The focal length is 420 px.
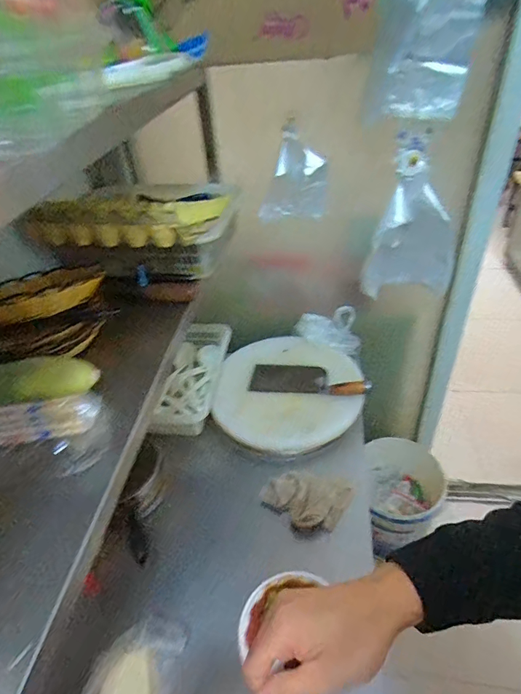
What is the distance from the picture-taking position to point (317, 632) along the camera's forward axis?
1.037ft

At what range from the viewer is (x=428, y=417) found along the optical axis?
5.054 feet

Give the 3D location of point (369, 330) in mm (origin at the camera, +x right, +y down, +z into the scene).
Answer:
(321, -48, 1226)

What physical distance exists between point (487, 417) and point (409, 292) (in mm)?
1298

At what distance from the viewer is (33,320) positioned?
563 mm

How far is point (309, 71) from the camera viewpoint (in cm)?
75.8

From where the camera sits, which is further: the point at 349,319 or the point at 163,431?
the point at 349,319

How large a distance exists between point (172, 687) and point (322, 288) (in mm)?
955

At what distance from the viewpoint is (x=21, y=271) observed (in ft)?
2.479

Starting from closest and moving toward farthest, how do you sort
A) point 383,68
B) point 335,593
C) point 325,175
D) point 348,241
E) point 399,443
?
point 335,593 < point 383,68 < point 325,175 < point 348,241 < point 399,443

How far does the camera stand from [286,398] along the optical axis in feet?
3.296

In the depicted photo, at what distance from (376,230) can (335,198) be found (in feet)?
0.447

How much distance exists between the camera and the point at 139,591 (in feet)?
2.368

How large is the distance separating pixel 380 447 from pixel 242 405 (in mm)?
687

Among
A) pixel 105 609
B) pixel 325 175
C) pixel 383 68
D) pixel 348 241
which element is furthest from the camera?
pixel 348 241

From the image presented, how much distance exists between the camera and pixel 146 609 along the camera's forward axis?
0.708m

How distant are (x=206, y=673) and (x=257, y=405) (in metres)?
0.512

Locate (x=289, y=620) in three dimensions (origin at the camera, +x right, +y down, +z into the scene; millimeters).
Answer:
(22, 213, 324)

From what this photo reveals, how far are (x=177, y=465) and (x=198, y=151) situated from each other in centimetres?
68.5

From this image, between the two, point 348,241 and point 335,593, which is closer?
point 335,593

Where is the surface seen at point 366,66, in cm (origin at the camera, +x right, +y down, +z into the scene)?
(19.6, -51.9, 77.0)

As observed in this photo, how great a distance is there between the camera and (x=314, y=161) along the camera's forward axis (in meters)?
0.894

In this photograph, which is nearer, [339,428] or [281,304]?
[339,428]
